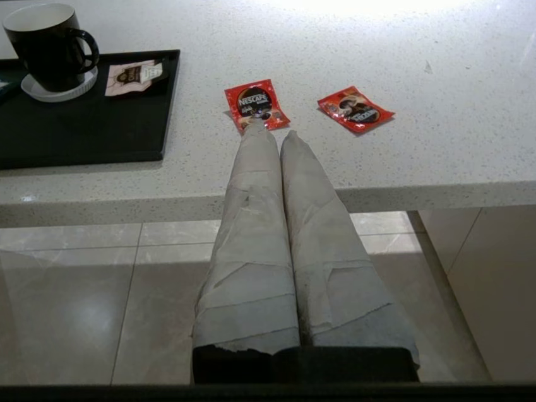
The black kettle tray seen at (94,129) is the target; the vertical direction the mug needs to travel in the image is down.
Centring the mug horizontally in the photo means moving it to the right.
